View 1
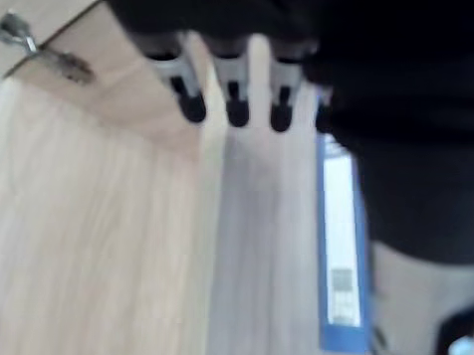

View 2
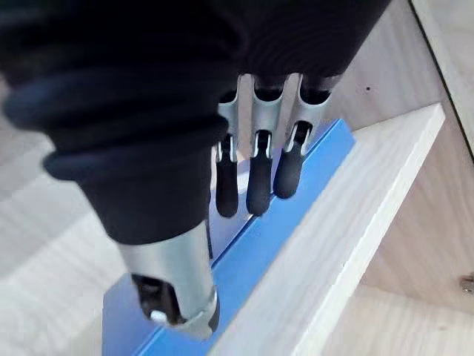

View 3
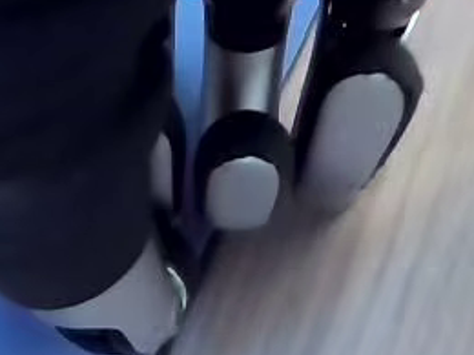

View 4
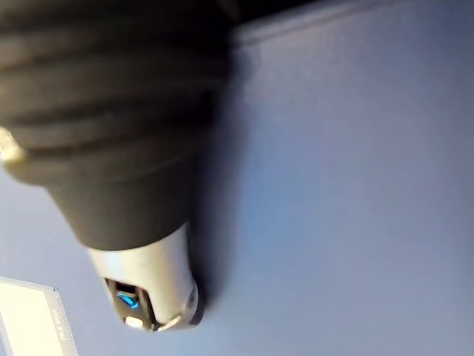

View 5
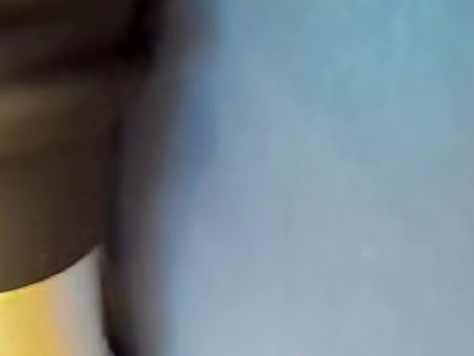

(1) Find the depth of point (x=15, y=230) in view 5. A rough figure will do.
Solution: 3 in
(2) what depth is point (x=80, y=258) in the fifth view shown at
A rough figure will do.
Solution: 4 in
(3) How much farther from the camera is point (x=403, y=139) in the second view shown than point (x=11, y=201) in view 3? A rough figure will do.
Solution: 7 in
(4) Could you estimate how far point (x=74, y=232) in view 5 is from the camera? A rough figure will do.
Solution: 3 in
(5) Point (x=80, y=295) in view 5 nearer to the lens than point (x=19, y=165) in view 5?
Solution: No
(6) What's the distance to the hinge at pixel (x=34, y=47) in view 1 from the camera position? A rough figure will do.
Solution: 15 in
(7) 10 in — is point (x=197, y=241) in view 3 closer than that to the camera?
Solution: Yes
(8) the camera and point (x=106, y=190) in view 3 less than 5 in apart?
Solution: Yes
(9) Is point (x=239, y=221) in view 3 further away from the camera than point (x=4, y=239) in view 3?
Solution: Yes
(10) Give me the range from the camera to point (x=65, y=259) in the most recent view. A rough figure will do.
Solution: 4 in
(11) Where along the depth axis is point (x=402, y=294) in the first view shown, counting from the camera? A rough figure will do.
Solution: 3 in
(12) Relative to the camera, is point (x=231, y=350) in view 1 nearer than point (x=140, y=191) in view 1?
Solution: Yes
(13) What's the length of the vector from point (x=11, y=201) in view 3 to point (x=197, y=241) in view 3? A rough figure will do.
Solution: 3 in
